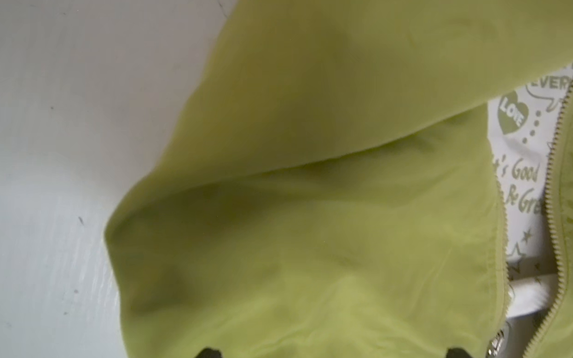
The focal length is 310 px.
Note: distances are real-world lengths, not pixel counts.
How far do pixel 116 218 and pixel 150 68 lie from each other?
6.7cm

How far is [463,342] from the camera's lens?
0.20 metres

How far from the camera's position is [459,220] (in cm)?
17.5

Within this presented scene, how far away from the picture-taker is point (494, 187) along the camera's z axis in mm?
180

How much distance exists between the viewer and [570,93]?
0.617ft

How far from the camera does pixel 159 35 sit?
15.7cm

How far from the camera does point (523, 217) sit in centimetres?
20.1

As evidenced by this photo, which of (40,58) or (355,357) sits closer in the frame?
(40,58)

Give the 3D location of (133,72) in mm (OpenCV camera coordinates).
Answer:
(-69, -45, 157)

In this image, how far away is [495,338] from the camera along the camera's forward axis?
20.8 cm

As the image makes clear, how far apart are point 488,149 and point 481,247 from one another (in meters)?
0.06

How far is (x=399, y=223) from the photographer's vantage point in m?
0.17

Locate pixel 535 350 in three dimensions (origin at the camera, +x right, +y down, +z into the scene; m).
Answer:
(0.198, 0.128, 0.212)

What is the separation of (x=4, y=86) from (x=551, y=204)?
1.034 feet

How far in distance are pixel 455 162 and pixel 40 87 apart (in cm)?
20.4

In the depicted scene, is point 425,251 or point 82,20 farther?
point 425,251

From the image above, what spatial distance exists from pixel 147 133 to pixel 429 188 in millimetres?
149

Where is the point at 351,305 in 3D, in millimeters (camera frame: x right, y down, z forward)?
(38, 68, 169)

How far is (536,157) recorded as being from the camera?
0.638ft

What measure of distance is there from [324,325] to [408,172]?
9.3cm

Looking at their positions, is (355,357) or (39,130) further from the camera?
(355,357)
